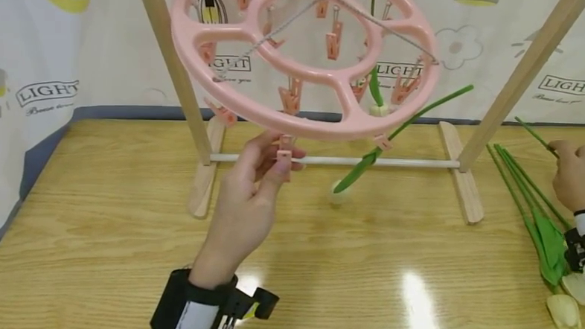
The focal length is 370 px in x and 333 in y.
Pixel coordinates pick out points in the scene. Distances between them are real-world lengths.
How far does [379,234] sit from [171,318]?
32.4 centimetres

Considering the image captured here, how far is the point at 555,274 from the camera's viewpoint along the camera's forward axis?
48.5cm

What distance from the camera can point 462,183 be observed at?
23.26 inches

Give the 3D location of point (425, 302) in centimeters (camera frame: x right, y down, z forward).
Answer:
(17.5, 20.0, 49.6)

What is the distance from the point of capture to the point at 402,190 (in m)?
0.60

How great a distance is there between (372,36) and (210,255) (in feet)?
0.99

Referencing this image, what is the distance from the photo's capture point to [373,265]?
0.53 m

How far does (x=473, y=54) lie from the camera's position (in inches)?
22.15

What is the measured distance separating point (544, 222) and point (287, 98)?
44.6cm

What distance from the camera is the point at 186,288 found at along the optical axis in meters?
0.33

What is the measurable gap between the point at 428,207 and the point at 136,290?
0.43 m

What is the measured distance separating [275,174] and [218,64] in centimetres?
32.3

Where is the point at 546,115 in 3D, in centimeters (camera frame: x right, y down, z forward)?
(47.3, -9.9, 64.7)

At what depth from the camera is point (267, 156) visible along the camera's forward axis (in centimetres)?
38.4

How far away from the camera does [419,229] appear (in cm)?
55.7

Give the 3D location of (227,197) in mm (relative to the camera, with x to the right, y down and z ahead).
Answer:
(-56, 31, 339)

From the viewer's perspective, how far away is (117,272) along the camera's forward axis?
1.777 feet

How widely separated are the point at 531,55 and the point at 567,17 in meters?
0.06
